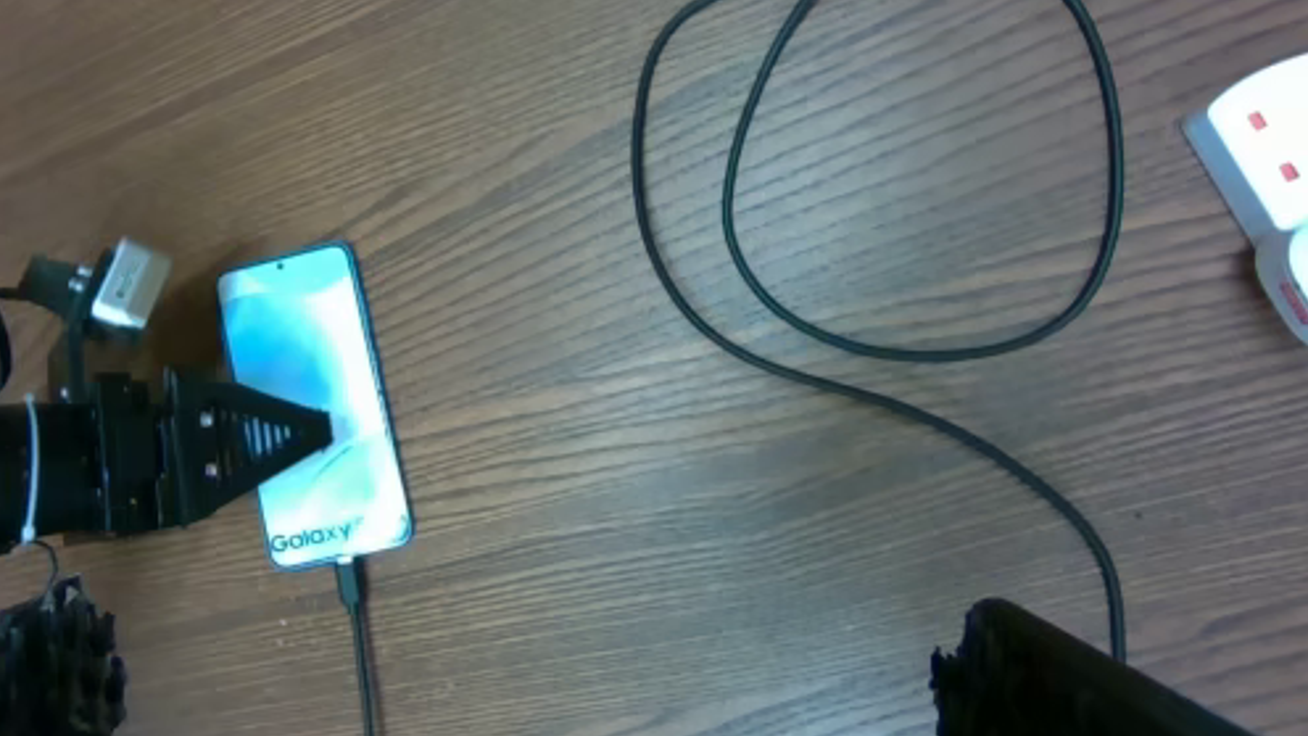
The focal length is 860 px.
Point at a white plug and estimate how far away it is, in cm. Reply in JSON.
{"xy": [1296, 133], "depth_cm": 31.8}
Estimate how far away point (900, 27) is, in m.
0.380
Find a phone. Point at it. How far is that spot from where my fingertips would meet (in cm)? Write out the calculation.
Where the fingertips would meet: pixel (544, 640), depth ≈ 9.5 cm
Phone: pixel (294, 299), depth ≈ 44.8 cm
Forward = object depth - fingertip depth = 44.8 - 9.5 = 35.3 cm
Right of the fingertips ≈ -13.2 cm
Down from the fingertips ≈ -4.9 cm
Total distance = √(forward² + right² + down²) = √(35.3² + (-13.2)² + (-4.9)²) = 38.0 cm
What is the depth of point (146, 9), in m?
0.488
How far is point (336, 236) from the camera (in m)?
0.453
